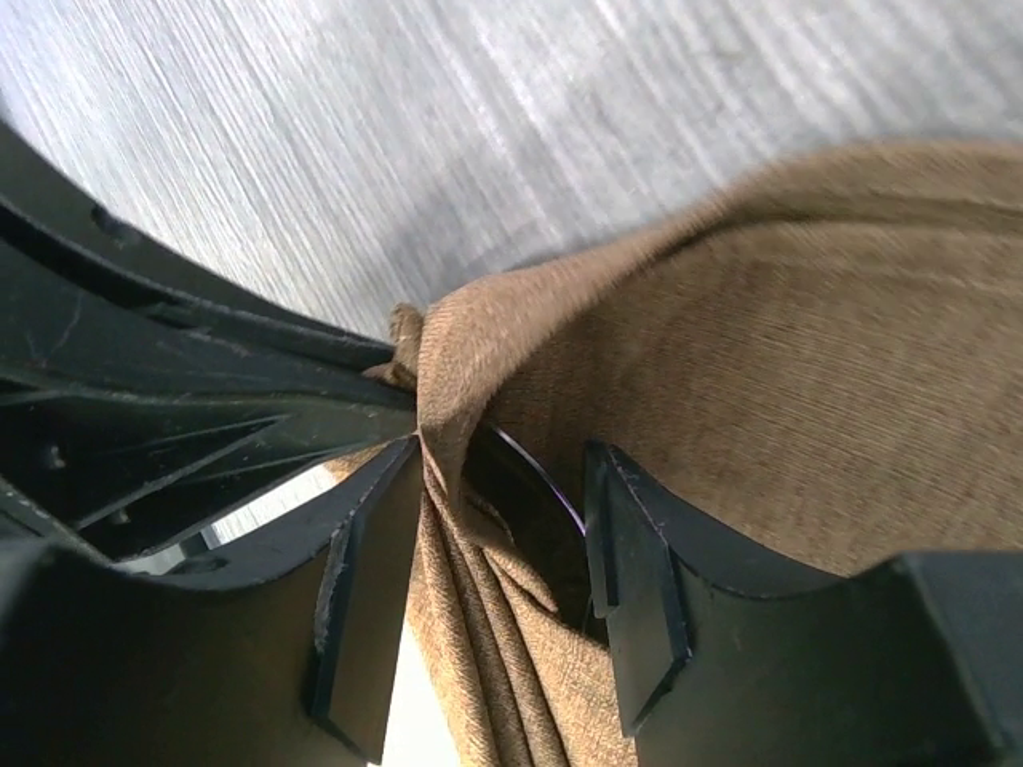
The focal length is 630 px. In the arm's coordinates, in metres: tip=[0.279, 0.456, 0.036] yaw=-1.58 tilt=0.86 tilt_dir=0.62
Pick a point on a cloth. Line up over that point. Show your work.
Cloth: pixel (796, 347)
Going straight down, the gripper lands at: (512, 453)
Error right in the image ≈ 0.060 m
Error up in the image ≈ 0.031 m
Image right, in the arm's axes = (cos(yaw), sin(yaw)) = (cos(-1.58), sin(-1.58)) = (-0.009, -1.000)
Image up, in the arm's axes = (-sin(yaw), cos(yaw)) = (1.000, -0.009)
Move = error right * image right + error up * image up = 0.060 * (-0.009, -1.000) + 0.031 * (1.000, -0.009) = (0.030, -0.060) m
Target = tip + move = (0.279, 0.456) + (0.030, -0.060) = (0.309, 0.396) m
Length of the move = sqrt(0.030^2 + (-0.060)^2) = 0.067 m
Lined up to begin with (within 0.02 m)? 0.067 >= 0.02, so no
